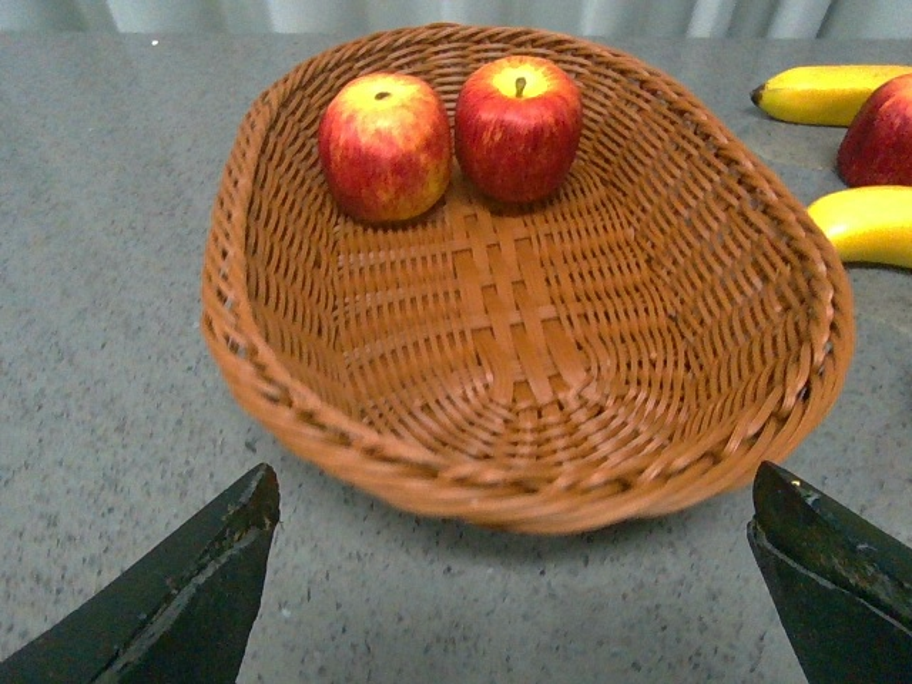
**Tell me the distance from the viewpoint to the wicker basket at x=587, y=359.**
0.246 m

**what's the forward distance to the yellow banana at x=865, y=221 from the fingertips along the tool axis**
0.207 m

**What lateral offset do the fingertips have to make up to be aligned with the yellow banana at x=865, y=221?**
right 0.203 m

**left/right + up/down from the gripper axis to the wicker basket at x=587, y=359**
right 0.048 m / down 0.057 m

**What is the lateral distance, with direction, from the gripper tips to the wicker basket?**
right 0.048 m

